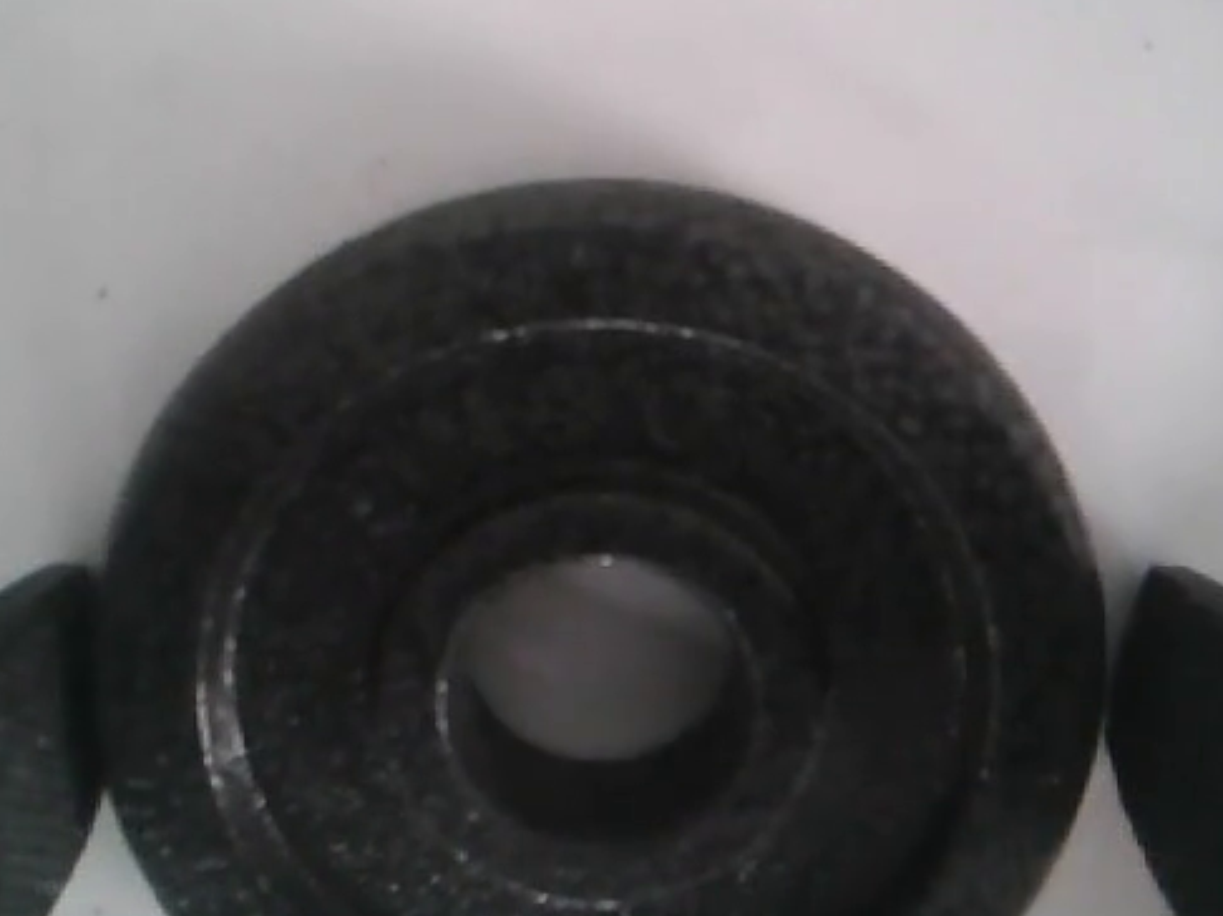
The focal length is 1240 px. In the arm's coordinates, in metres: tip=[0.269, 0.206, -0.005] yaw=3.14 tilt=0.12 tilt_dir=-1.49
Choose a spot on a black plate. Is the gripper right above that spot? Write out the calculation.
Black plate: at (836, 529)
Spot straight below the gripper: (624, 656)
Offset right in the image: about 0.017 m
Offset up in the image: about 0.020 m
Image right, in the arm's axes = (cos(yaw), sin(yaw)) = (cos(3.14), sin(3.14)) = (-1.000, 0.002)
Image up, in the arm's axes = (-sin(yaw), cos(yaw)) = (-0.002, -1.000)
Move = offset right * image right + offset up * image up = 0.017 * (-1.000, 0.002) + 0.020 * (-0.002, -1.000) = (-0.017, -0.020) m
Goal = tip + move = (0.269, 0.206) + (-0.017, -0.020) = (0.252, 0.186) m
Length of the move = sqrt((-0.017)^2 + (-0.020)^2) = 0.026 m
Lined up (within 0.02 m)? 0.026 >= 0.02, so no
